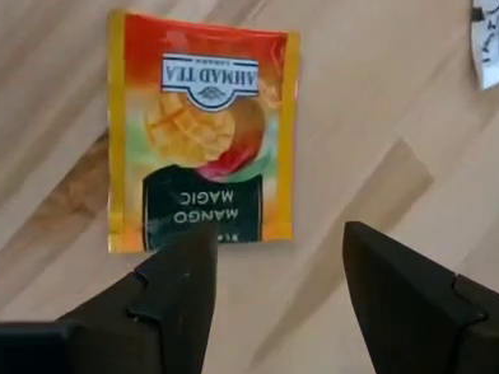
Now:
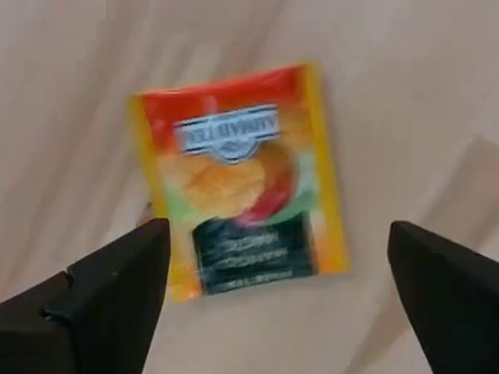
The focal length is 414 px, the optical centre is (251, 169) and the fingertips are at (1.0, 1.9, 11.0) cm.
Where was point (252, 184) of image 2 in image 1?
[220, 137]
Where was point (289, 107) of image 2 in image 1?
[269, 70]
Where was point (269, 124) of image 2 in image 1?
[248, 80]
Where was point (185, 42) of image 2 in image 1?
out of view
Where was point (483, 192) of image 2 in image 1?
[395, 186]
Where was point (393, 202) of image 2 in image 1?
[332, 183]
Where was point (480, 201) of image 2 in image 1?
[392, 193]
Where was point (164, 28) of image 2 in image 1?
out of view
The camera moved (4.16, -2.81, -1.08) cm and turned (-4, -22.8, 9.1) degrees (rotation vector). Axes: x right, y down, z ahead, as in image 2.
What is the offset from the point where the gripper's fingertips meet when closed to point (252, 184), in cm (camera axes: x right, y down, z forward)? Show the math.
Match in image 1: (220, 137)
Lens distortion: small
Without the rotation = (220, 137) rotated by (4, 22.8, -9.1) degrees = (382, 97)
Parallax in x = 382 - 252 = 130 px
Pixels from centre = 382 - 251 = 131 px
Depth = (focal length * move right - pixels from centre * move ahead) / parallax = (414 * 4.16 - 131 * (-1.08)) / 130 = (1722.24 - (-141.48)) / 130 = 1863.72 / 130 = 14.3 cm
Right of the camera = (x - centre x) * depth / focal length = (252 - 251) * 14.3 / 414 = 0.0 cm
Down from the camera = (y - centre y) * depth / focal length = (184 - 169) * 14.3 / 414 = 0.5 cm
Offset = (right, down, depth) - fingertips = (0.0, 0.5, 14.3) - (1.0, 1.9, 11.0) = (-1.0, -1.4, 3.3) cm
Would the fingertips close on that exact spot? no
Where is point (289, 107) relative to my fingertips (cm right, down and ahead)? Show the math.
Match in image 1: (269, 70)
Lens distortion: small
Without the rotation = (269, 70) rotated by (4, 22.8, -9.1) degrees = (427, 11)
Parallax in x = 427 - 289 = 138 px
Pixels from centre = 427 - 251 = 176 px
Depth = (focal length * move right - pixels from centre * move ahead) / parallax = (414 * 4.16 - 176 * (-1.08)) / 138 = (1722.24 - (-190.08)) / 138 = 1912.32 / 138 = 13.9 cm
Right of the camera = (x - centre x) * depth / focal length = (289 - 251) * 13.9 / 414 = 1.3 cm
Down from the camera = (y - centre y) * depth / focal length = (107 - 169) * 13.9 / 414 = -2.1 cm
Offset = (right, down, depth) - fingertips = (1.3, -2.1, 13.9) - (1.0, 1.9, 11.0) = (0.3, -4.0, 2.9) cm
Would the fingertips close on that exact spot? no
